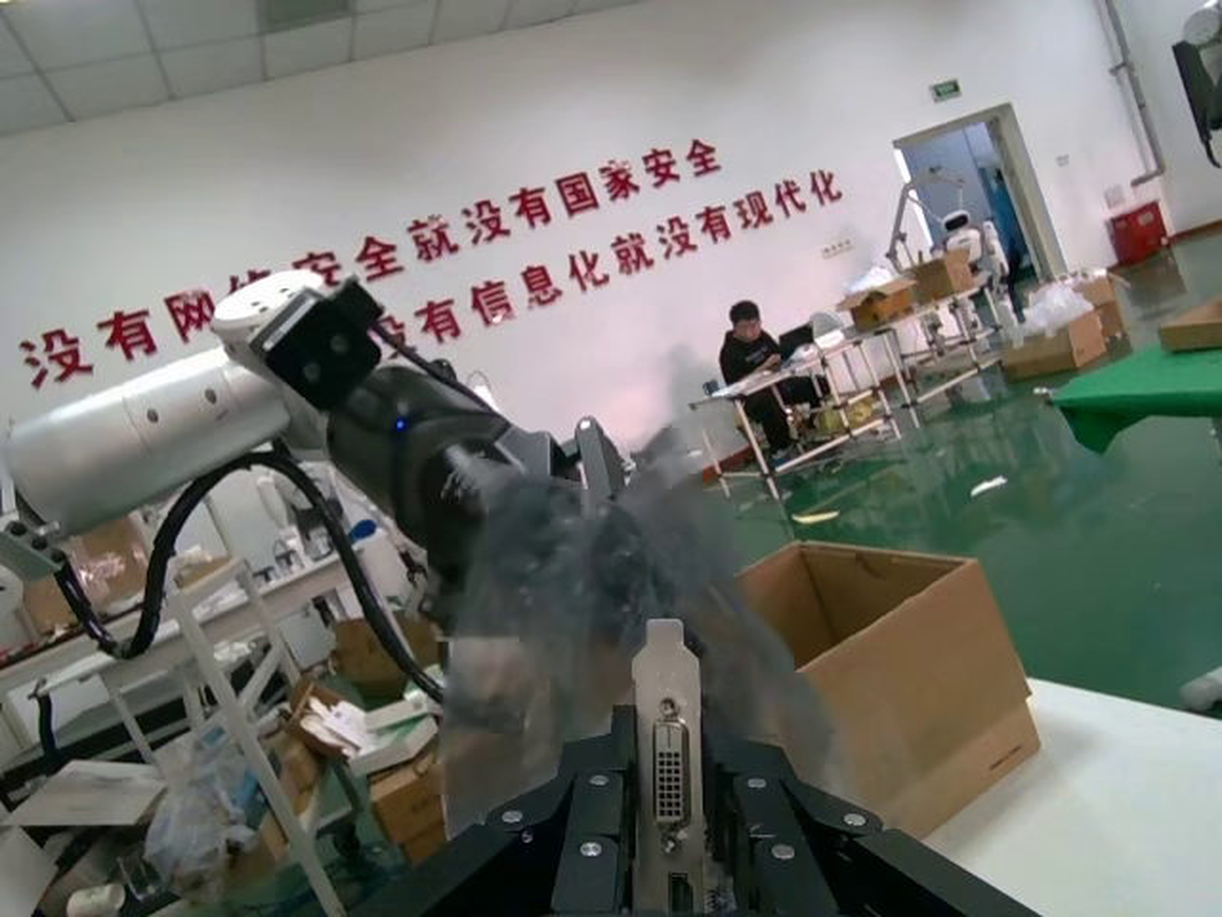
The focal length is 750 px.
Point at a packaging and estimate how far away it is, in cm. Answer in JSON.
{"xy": [898, 635], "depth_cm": 54.4}
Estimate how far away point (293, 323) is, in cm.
34.0
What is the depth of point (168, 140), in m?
4.377
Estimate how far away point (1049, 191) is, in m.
6.241
